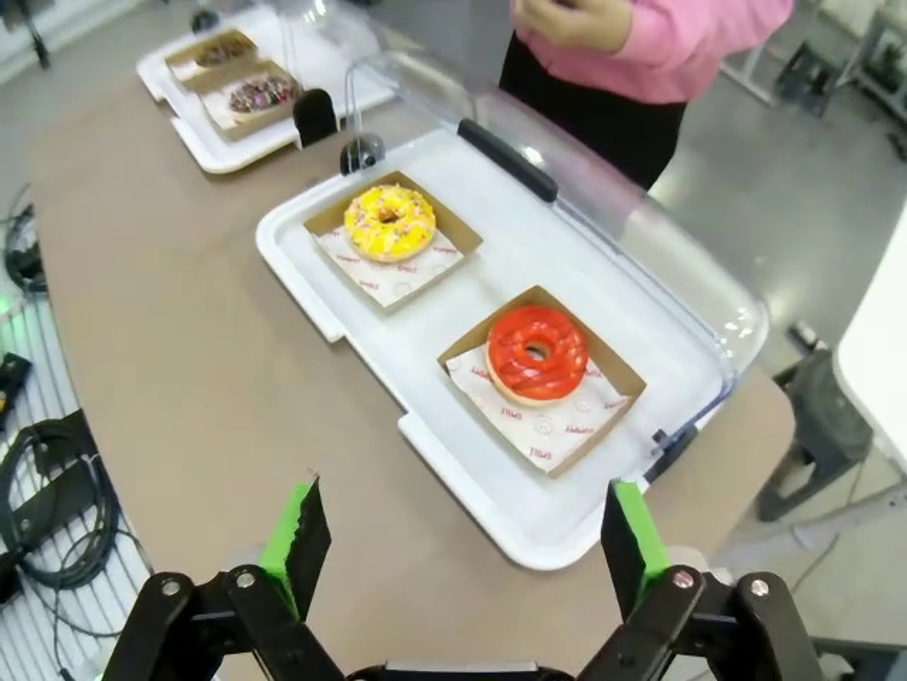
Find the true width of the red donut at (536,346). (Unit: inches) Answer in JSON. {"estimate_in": 3.6}
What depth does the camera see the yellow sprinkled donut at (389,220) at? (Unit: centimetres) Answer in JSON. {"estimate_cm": 53.4}
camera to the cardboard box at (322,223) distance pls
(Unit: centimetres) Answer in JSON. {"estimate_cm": 52.4}
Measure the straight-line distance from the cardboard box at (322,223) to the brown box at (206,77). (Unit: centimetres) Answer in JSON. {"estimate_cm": 41.8}
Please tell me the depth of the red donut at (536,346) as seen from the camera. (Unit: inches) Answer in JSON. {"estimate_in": 18.0}
